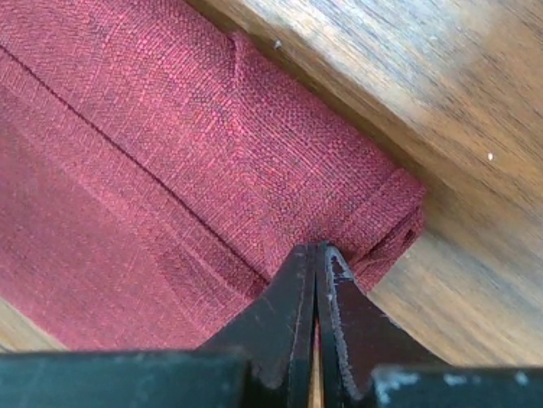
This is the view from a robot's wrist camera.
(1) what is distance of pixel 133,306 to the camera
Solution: 8.5 in
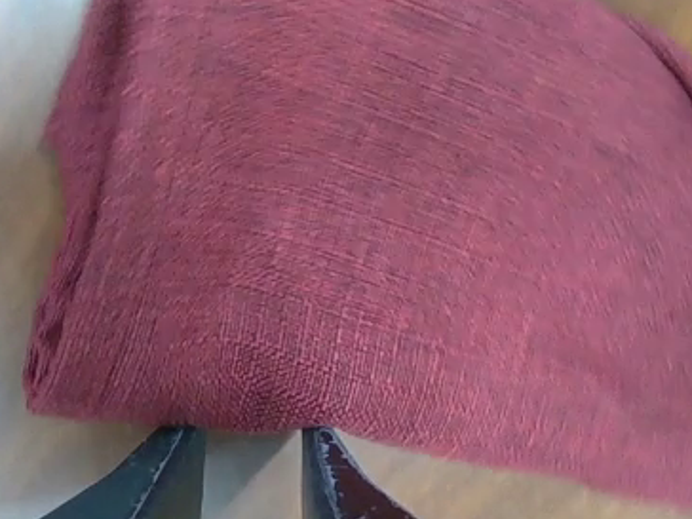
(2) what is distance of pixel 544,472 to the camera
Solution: 6.5 in
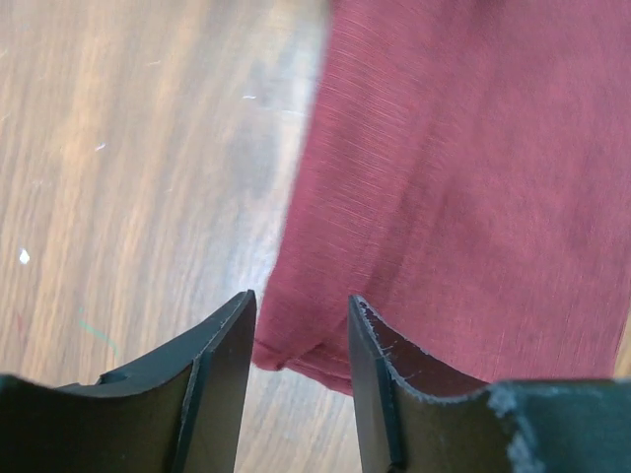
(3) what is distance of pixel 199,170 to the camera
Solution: 8.6 in
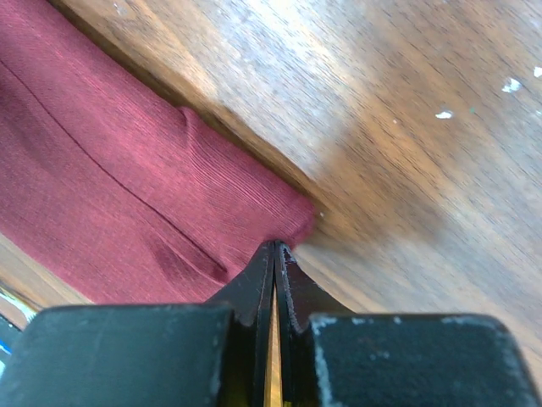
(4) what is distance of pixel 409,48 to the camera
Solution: 4.1 in
